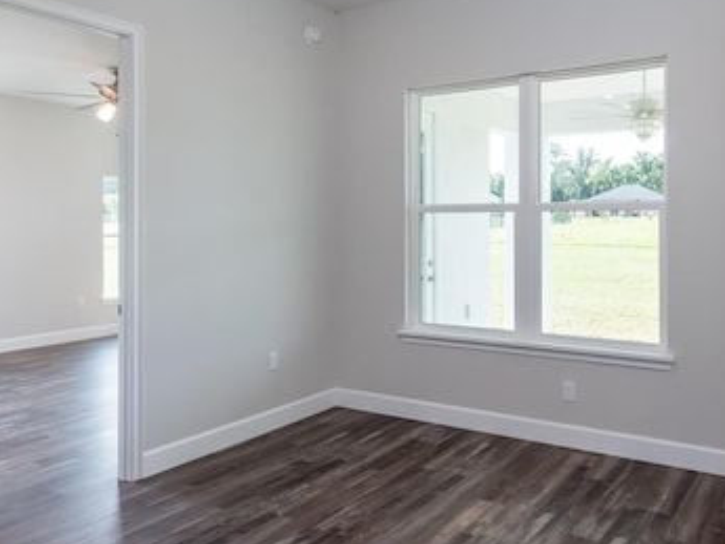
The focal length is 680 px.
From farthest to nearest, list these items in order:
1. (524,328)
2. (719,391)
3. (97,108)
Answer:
(97,108) > (524,328) > (719,391)

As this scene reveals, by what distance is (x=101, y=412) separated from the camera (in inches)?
199

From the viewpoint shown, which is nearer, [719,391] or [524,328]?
[719,391]

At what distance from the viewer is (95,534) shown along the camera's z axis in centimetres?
310

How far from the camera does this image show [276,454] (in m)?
4.07

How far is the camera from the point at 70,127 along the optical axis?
7847 mm

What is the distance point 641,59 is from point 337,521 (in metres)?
2.92

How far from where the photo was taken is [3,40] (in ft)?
16.6

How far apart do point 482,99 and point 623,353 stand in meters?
1.85

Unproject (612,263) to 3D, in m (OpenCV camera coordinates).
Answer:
(1.48, -0.06, 3.99)

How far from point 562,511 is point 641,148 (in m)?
2.04

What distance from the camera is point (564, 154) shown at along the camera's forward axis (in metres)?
4.13

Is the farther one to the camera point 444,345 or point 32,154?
point 32,154

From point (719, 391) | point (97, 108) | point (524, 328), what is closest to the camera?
point (719, 391)

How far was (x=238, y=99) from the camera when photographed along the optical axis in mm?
4173

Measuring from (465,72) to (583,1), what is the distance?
2.79 ft

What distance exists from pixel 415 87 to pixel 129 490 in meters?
3.00

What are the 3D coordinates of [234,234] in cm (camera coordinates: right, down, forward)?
(-79, -24, 422)

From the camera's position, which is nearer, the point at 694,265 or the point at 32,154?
the point at 694,265

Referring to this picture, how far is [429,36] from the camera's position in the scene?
447cm

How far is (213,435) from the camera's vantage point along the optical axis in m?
4.12

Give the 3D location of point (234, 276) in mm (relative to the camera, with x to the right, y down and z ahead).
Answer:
(-786, 16, 4241)

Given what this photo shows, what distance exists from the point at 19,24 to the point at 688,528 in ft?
16.2
